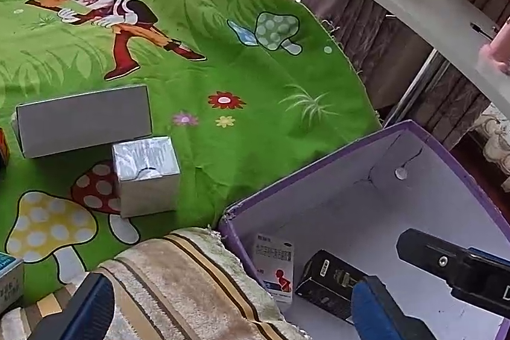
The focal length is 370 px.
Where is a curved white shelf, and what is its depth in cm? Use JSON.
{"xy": [436, 15], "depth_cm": 51.5}
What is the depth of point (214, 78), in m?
0.37
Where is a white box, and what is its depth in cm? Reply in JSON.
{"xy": [274, 265], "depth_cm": 32.9}
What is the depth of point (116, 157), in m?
0.22
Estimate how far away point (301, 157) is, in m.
0.33
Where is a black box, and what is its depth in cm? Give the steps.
Pixel: (327, 277)
Endpoints: (318, 307), (344, 261)
Apparent size = sqrt((344 - 318)^2 + (307 - 261)^2) = 53 px
Actual size ≈ 5.2 cm
Distance = focal length * actual size / apparent size = 370 * 5.2 / 53 = 36.3 cm
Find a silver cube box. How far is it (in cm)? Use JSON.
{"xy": [146, 175], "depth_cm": 22.3}
